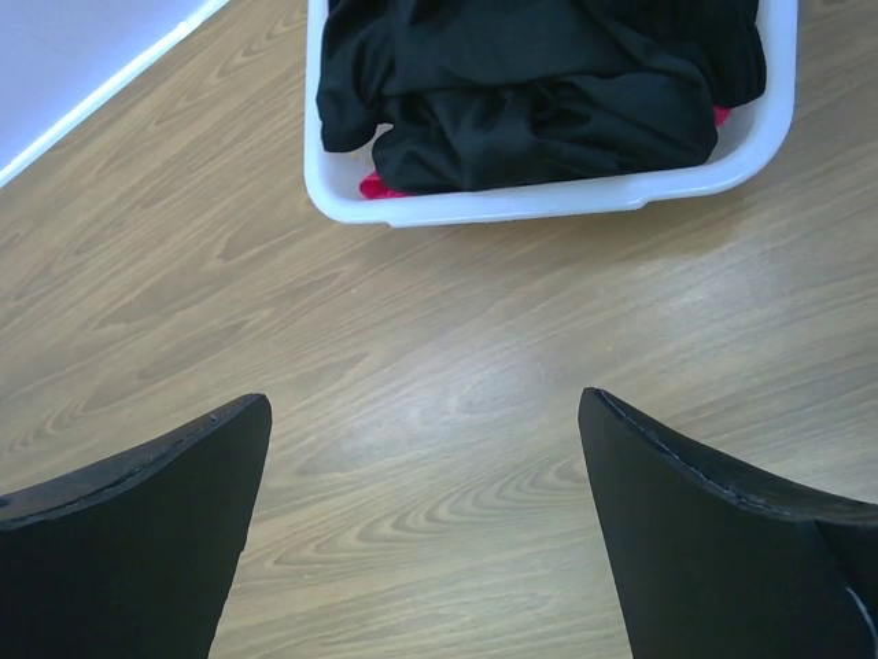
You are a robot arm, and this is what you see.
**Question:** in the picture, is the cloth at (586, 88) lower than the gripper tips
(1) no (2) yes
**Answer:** 1

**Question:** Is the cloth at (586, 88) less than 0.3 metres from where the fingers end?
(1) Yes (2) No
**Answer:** 1

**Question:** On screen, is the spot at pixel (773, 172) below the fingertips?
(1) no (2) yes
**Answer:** 1

